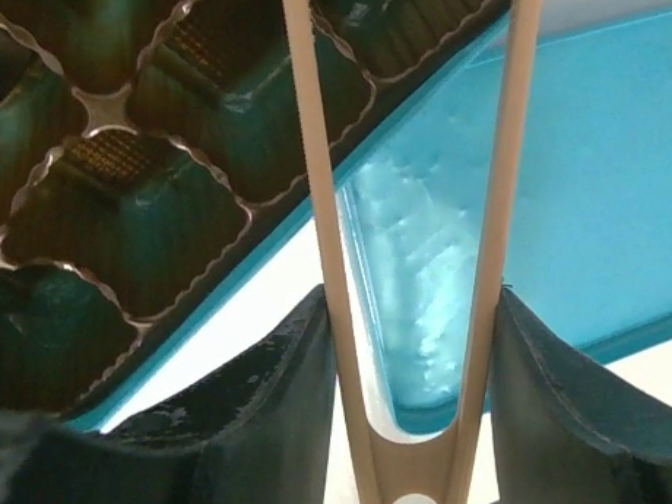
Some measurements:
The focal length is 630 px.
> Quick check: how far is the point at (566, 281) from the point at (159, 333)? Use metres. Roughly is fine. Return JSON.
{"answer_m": 0.19}
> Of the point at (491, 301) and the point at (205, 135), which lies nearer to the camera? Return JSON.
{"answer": "point at (491, 301)"}
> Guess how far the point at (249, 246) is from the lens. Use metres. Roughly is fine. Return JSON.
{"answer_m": 0.16}
